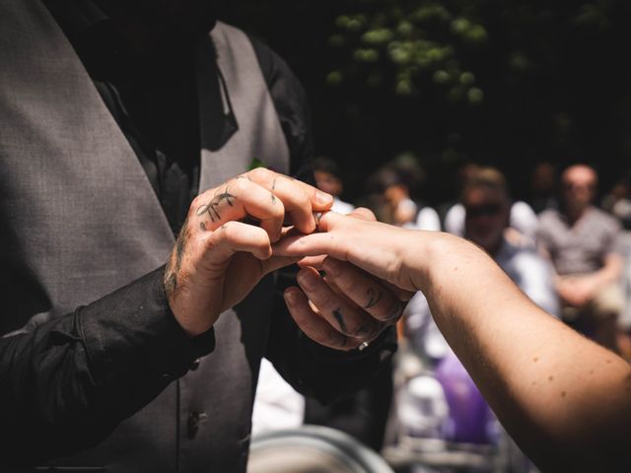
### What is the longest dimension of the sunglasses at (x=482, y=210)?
13 centimetres

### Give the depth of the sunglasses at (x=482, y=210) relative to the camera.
420 centimetres

